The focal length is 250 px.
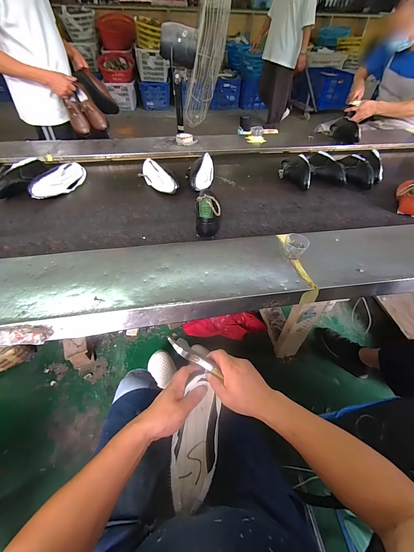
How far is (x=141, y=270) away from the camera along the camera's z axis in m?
0.651

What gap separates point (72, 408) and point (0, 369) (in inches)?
16.17

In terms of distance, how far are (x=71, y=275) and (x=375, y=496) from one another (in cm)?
69.8

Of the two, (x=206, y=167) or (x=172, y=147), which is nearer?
(x=206, y=167)

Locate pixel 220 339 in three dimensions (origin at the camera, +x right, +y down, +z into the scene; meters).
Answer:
(0.073, 0.332, 1.312)

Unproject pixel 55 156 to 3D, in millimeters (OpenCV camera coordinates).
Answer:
(-716, -567, 1179)

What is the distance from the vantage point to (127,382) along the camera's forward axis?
0.645 metres

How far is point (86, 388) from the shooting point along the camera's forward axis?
1131 mm

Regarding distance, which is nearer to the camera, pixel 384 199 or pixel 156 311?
pixel 156 311

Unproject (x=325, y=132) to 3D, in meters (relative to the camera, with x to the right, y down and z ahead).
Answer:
(0.695, -0.840, 1.460)

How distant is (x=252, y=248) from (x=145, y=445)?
1.741 feet

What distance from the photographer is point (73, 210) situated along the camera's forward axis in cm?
92.5

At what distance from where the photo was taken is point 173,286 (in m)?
0.625

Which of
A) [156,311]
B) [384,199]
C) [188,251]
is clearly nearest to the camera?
[156,311]

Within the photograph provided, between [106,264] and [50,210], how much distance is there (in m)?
0.457

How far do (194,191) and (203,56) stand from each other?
73.2 centimetres

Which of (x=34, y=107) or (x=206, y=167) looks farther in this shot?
(x=34, y=107)

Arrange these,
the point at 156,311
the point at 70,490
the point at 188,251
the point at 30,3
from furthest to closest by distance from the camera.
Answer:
the point at 30,3, the point at 188,251, the point at 156,311, the point at 70,490

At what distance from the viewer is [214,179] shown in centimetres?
108.6

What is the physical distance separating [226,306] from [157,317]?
0.543 feet

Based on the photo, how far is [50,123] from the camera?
1.379 meters

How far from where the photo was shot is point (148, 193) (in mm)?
1005

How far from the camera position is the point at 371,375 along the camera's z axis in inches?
45.80
